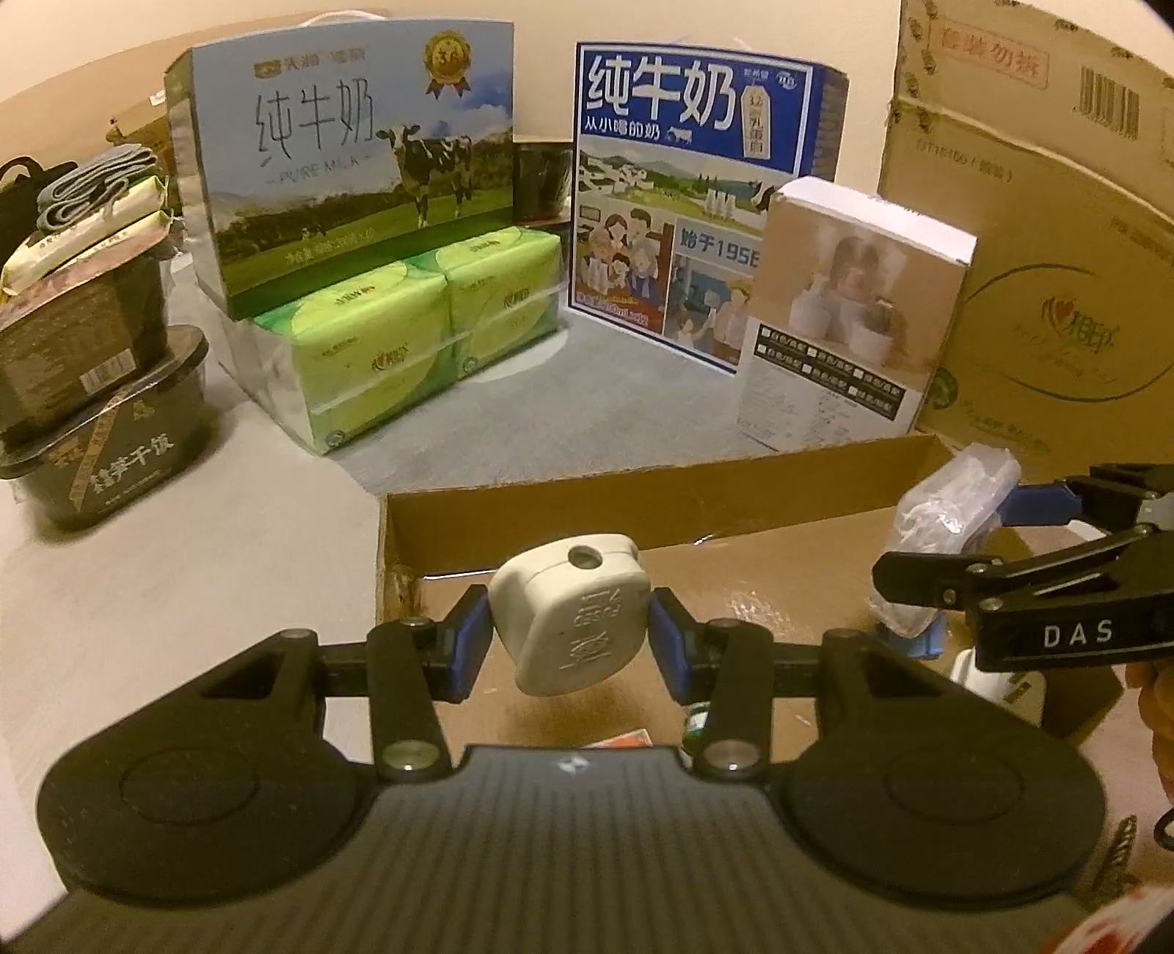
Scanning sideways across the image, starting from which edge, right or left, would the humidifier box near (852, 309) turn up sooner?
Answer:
right
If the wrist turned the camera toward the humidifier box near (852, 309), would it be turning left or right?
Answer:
right
